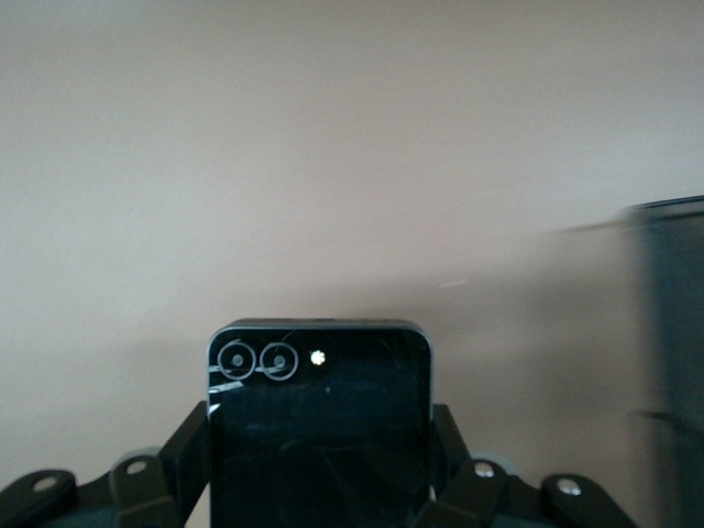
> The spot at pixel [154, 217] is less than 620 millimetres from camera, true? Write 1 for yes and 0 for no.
1
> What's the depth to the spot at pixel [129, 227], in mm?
Roughly 247 millimetres.
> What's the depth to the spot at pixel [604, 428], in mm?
269 millimetres.
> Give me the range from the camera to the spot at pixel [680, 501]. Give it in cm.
26.6 centimetres or so.
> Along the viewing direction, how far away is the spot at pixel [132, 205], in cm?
Somewhere near 24.7 centimetres.
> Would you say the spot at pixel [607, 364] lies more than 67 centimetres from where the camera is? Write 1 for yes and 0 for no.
0
